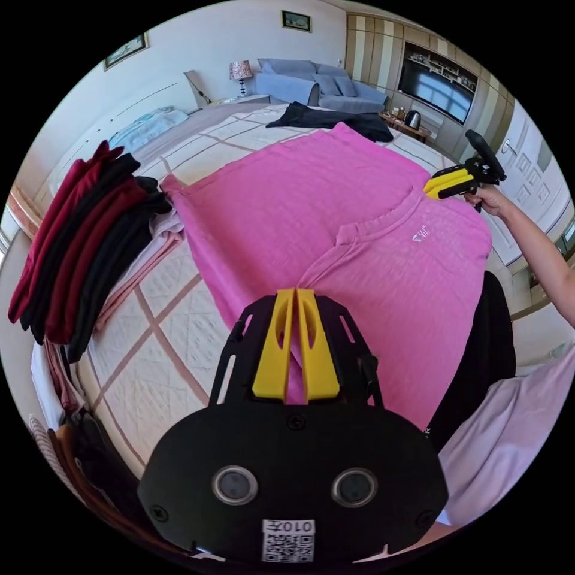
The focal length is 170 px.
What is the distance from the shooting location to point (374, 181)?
0.812 ft

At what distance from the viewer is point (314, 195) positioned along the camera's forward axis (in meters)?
0.231

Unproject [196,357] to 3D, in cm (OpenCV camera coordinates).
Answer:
(-9.7, 6.8, 15.3)

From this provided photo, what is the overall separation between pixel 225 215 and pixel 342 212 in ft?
0.557

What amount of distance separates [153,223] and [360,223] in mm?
287

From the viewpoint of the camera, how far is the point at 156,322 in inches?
6.65

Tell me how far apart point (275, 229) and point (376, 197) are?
6.96 inches

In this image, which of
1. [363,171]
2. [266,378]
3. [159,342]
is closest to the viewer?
[266,378]

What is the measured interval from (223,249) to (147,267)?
0.130 metres

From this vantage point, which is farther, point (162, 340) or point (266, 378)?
point (162, 340)

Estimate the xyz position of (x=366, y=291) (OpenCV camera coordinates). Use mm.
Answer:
(82, -1, 167)

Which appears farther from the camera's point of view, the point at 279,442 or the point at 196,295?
the point at 196,295

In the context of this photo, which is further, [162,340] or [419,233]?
[419,233]

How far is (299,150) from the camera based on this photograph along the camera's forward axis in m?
0.296

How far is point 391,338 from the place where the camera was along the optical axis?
0.150 meters

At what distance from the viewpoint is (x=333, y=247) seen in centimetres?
18.7

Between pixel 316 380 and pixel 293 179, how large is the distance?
0.973ft

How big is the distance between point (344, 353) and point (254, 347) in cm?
4.4

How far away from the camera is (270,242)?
19.9 cm

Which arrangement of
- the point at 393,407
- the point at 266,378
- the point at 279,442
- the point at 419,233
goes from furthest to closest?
the point at 419,233, the point at 393,407, the point at 266,378, the point at 279,442

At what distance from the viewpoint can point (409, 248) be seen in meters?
0.188

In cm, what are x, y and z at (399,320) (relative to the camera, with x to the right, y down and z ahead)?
(11.9, 3.0, 15.6)

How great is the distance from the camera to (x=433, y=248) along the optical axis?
0.616 feet
